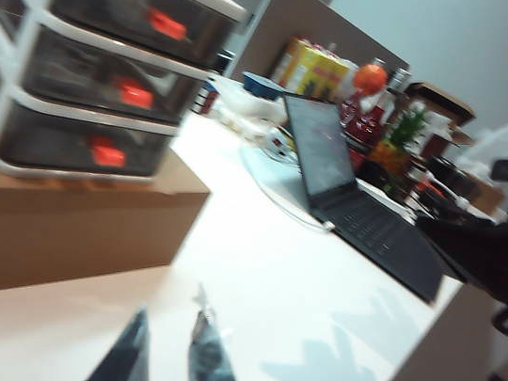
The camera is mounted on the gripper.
Along where the gripper points, the separation between its tips and the drawer at (36, 140) is 187 mm.
To line the gripper up with the drawer at (36, 140), it needs to move 111 mm to the left.
